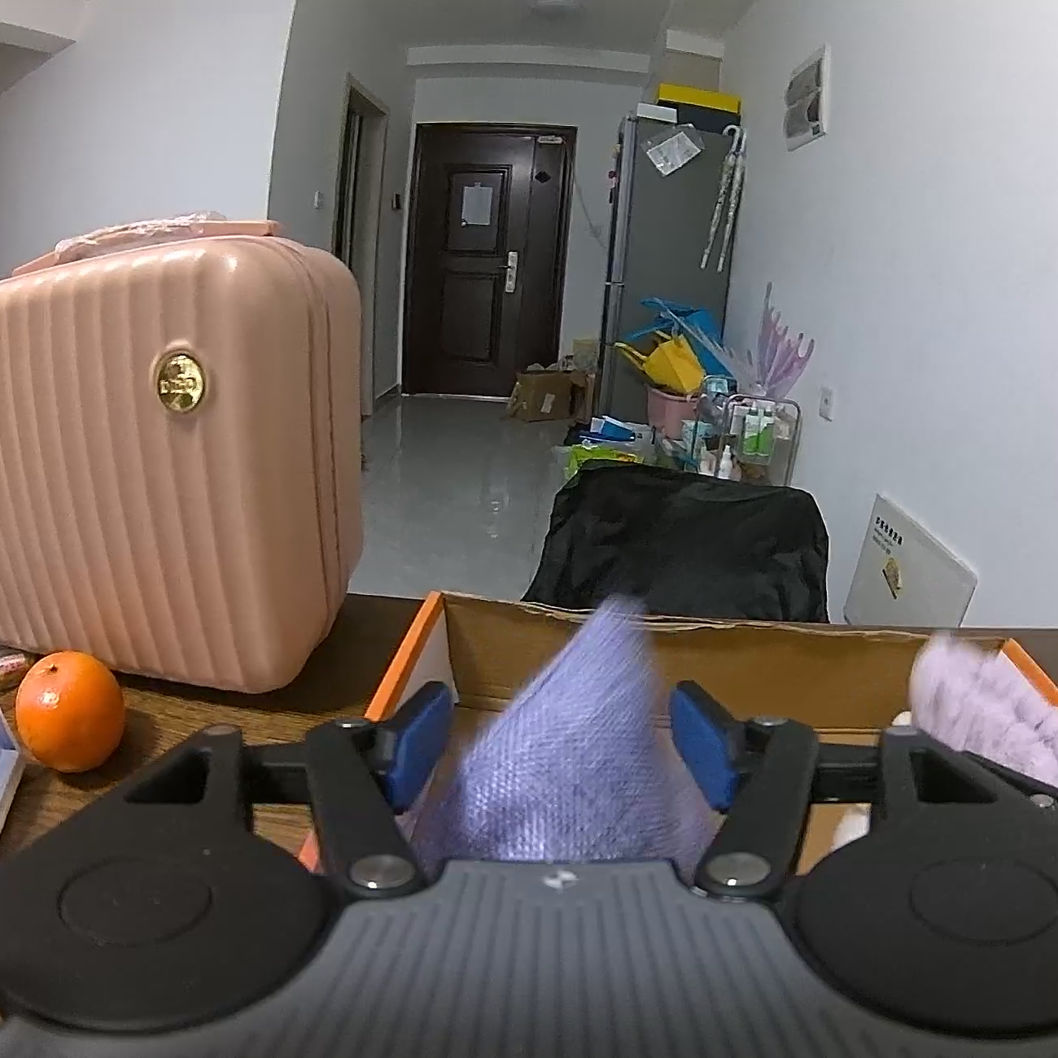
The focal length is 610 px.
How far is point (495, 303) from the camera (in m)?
4.237
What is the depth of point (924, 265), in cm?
106.3
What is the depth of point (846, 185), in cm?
137.2
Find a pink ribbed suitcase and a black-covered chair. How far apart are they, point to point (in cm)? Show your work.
Pink ribbed suitcase: pixel (135, 473), depth: about 22.7 cm
Black-covered chair: pixel (688, 546), depth: about 107.2 cm
Difference across the image: about 42.1 cm
Depth difference = 107.2 - 22.7 = 84.5 cm
Total distance = sqrt(difference across the image^2 + depth difference^2) = sqrt(42.1^2 + 84.5^2) = 94.4 cm
